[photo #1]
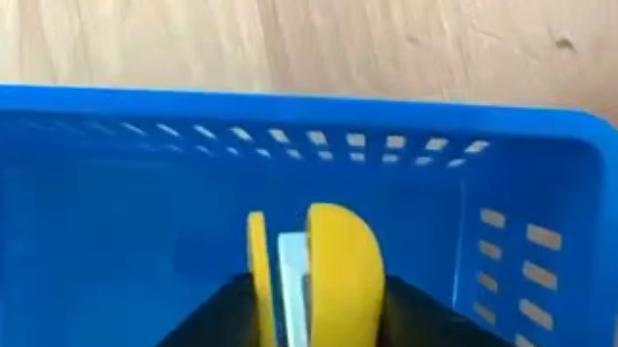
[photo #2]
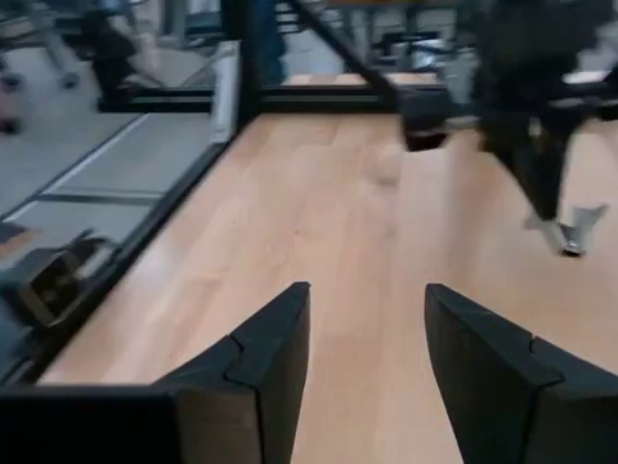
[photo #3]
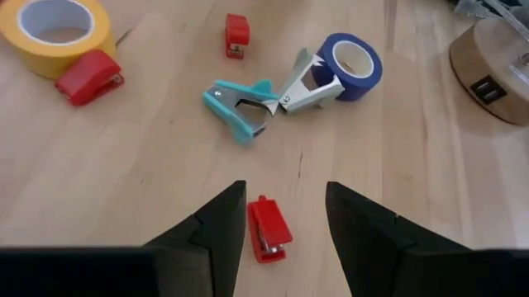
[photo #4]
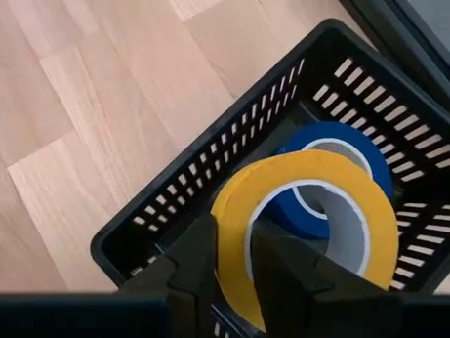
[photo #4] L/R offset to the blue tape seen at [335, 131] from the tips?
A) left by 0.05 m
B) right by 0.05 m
B
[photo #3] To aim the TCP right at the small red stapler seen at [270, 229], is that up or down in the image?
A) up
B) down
B
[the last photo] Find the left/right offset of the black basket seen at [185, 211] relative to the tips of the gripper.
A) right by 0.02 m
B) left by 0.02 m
B
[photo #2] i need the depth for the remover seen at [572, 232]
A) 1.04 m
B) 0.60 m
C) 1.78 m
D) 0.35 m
D
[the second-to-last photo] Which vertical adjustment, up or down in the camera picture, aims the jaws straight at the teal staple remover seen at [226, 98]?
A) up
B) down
A
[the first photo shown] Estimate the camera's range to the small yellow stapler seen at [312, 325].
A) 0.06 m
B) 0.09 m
B
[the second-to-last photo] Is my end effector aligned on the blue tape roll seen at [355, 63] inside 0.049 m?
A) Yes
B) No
B
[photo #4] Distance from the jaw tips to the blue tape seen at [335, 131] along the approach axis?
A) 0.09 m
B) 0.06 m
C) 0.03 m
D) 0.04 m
B
